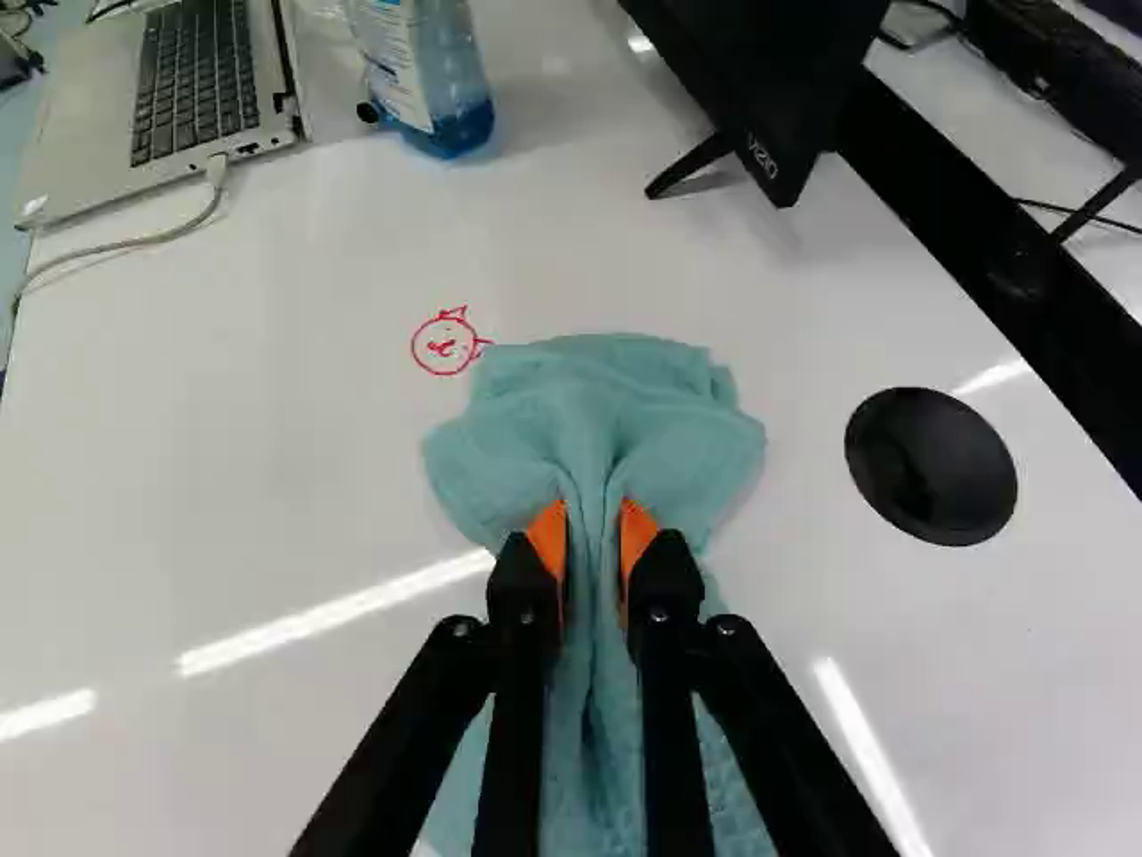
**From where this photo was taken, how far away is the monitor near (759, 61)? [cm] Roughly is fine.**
about 22 centimeters

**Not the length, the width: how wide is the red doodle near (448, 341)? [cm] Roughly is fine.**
about 4 centimeters

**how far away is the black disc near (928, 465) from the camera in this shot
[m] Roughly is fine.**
about 0.23 meters

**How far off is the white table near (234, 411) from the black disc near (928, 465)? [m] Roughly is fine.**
about 0.39 meters

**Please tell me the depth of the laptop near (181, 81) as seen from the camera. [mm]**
about 350 millimeters

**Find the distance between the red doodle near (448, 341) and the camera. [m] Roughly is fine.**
about 0.26 meters

